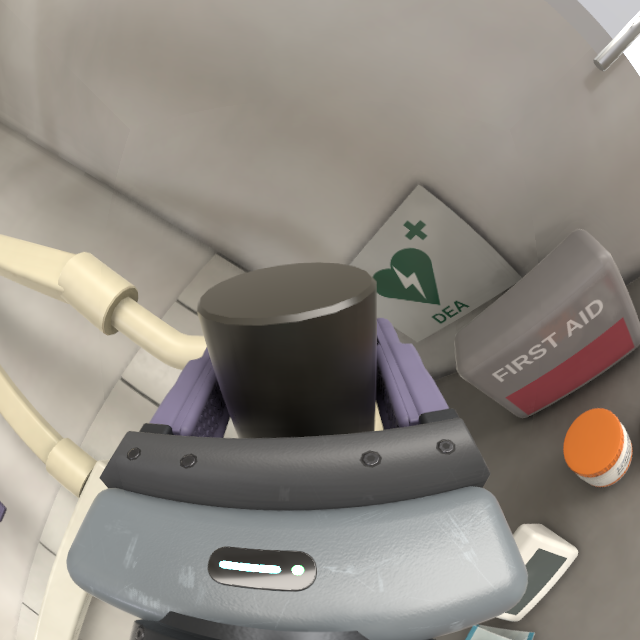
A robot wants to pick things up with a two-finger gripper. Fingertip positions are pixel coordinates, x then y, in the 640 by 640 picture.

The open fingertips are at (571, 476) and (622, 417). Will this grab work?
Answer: Yes

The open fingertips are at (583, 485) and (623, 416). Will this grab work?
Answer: Yes

